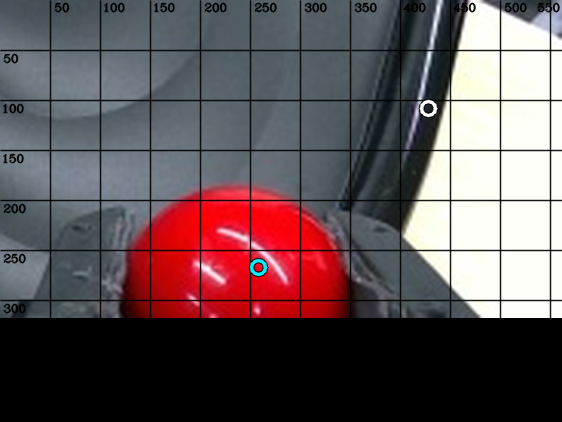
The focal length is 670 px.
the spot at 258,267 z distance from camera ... 8.4 centimetres
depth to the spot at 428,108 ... 14.9 centimetres
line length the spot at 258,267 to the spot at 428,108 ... 7.7 centimetres
